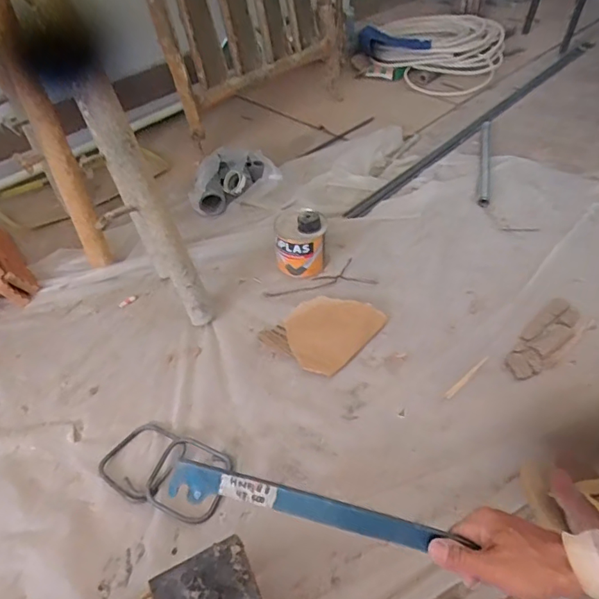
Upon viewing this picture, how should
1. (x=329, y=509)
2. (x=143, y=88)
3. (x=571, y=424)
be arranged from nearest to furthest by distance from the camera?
(x=329, y=509)
(x=571, y=424)
(x=143, y=88)

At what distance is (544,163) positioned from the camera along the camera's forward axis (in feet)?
3.768

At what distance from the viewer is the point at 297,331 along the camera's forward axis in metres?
0.820

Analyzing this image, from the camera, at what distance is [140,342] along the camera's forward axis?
2.696 ft

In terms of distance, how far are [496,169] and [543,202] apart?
0.143 meters

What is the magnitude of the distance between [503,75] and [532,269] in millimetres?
834

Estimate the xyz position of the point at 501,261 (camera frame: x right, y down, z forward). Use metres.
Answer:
(0.385, -0.073, 0.939)

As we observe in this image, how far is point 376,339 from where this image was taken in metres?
0.808

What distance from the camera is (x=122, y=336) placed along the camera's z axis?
833 millimetres

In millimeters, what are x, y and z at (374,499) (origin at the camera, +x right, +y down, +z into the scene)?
(95, 252, 619)

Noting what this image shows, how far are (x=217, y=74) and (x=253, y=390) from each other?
78.1 cm

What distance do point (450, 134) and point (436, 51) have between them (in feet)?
1.153

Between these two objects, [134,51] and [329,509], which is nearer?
[329,509]

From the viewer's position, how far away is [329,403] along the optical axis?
727 mm

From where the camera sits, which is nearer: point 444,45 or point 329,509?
point 329,509

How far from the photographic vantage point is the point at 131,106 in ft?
4.031

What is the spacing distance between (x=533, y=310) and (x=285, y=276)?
1.431ft

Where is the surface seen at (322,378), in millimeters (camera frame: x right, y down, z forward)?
(36, 121, 753)

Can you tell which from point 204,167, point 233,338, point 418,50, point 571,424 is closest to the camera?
point 571,424

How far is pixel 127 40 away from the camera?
3.541 ft

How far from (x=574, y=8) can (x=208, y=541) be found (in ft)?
7.869

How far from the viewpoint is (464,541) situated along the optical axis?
45.0 cm

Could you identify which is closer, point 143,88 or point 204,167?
point 204,167
